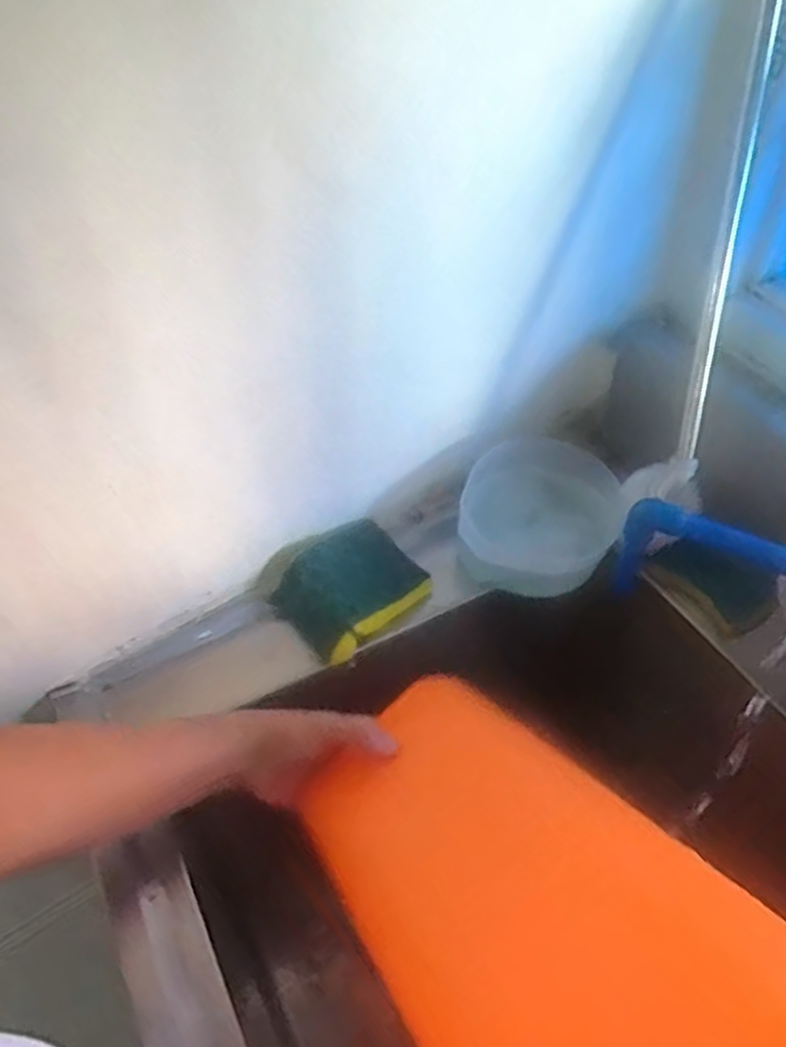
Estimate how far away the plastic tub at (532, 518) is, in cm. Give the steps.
Endpoints: (458, 518), (624, 518)
Physical size ≈ 15.9 cm
Apparent size = 624 - 458 = 166 px
Focal length ≈ 740 px
Distance = focal length · physical size / apparent size = 740 · 15.9 / 166 = 70.9 cm
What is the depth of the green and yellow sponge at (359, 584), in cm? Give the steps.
Endpoints: (298, 635), (395, 543)
Physical size ≈ 11.9 cm
Apparent size = √((395 - 298)² + (635 - 543)²) = 134 px
Distance = focal length · physical size / apparent size = 740 · 11.9 / 134 = 65.7 cm
